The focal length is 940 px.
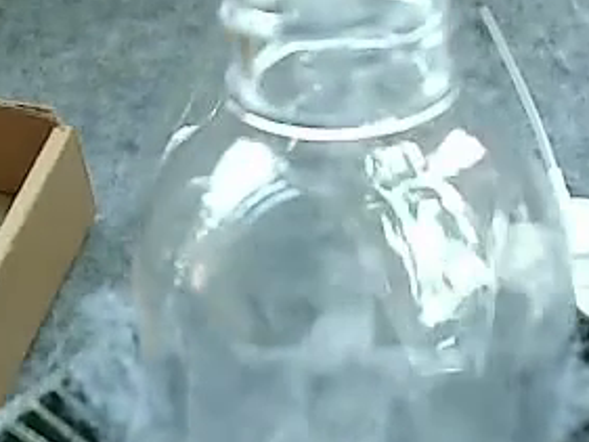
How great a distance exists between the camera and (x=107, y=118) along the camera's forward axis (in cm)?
31.7

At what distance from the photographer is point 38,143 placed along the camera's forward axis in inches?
10.59

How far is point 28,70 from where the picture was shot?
0.333 meters

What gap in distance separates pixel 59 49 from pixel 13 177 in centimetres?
7.3

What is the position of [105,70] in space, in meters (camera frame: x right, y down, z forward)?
(-0.067, -0.054, 0.331)

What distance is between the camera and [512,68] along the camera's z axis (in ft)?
1.043

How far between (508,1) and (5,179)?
0.185 metres

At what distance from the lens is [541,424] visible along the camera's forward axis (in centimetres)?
11.0

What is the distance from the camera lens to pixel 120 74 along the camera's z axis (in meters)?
0.329

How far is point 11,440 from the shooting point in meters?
0.104

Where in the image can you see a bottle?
(323, 216)

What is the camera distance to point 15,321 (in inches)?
9.84

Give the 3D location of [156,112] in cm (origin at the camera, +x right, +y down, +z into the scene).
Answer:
(-4.7, -3.7, 31.7)
